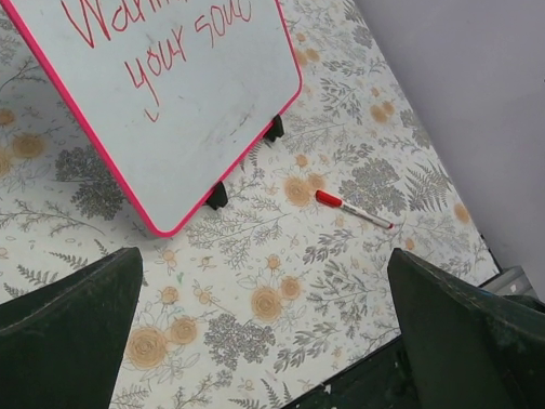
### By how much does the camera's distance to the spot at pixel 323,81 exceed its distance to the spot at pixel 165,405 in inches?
The spot at pixel 323,81 sits 13.2 in further back.

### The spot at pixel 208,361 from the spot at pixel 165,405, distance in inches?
It comes to 2.3 in.

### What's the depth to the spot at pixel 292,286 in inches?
Roughly 20.7 in from the viewpoint.

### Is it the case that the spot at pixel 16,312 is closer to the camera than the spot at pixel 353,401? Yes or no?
yes

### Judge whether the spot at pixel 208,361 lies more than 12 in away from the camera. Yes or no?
yes

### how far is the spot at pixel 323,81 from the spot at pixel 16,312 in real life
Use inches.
Estimated: 27.5 in.

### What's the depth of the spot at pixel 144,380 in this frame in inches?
That's 15.6 in.

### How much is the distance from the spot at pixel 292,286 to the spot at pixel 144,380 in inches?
Around 8.1 in.

